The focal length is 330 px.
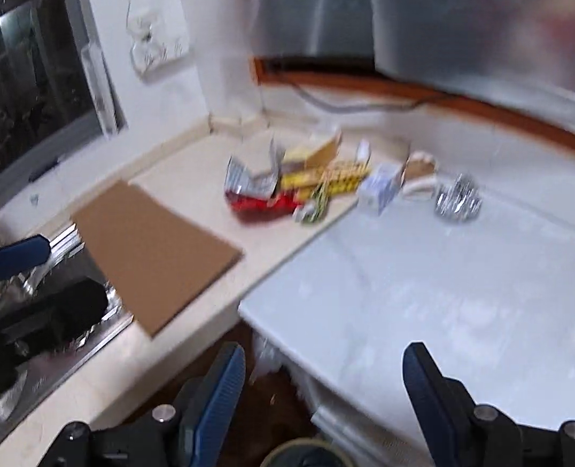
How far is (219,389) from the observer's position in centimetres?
9.4

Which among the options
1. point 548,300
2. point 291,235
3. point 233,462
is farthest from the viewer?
point 233,462

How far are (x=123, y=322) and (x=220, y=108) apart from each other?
0.594 m

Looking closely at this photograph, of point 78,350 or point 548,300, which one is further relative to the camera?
point 78,350

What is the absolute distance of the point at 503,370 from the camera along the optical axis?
0.237 m

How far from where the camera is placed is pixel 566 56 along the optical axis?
22.0cm

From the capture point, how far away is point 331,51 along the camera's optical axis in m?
0.465

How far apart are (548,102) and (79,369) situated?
2.143 feet

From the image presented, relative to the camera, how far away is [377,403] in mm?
249

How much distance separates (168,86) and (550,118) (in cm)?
79.0

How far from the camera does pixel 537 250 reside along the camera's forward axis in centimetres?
33.4

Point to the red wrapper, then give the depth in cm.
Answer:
(264,203), 48.3 cm

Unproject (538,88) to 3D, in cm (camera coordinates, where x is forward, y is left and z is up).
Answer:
(26.5, -27.8, 17.6)

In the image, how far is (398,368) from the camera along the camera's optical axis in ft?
0.885

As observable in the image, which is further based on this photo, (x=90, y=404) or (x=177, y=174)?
(x=177, y=174)

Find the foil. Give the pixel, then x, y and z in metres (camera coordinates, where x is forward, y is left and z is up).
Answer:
(459, 205), at (0.397, -0.229, 0.041)

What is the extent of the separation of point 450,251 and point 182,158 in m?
0.627

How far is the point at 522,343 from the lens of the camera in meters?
0.250

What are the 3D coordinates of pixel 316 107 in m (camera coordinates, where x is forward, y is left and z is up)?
(0.641, -0.055, 0.262)
